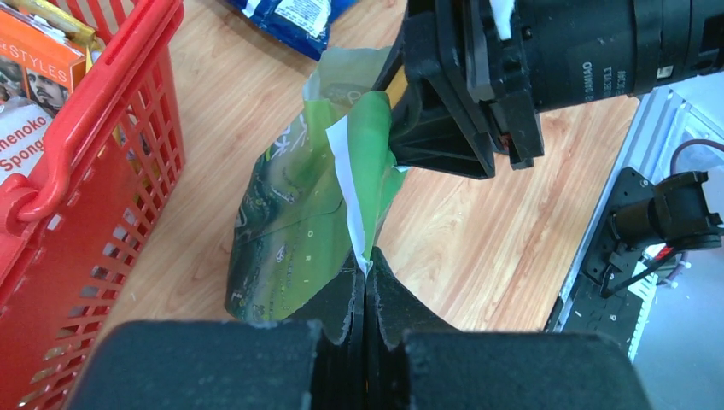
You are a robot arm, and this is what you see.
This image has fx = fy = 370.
- is the spot at pixel (611,254) more distant from the lens than the spot at pixel (372,192)
= Yes.
- Say the depth of the spot at pixel (414,208). Report lengths in cm.
= 46.6
- the depth at the spot at pixel (603,114)? Report lengths in cm.
= 59.5
- Let me know whether the spot at pixel (189,21) is farther from the camera than 73 cm.
= No.
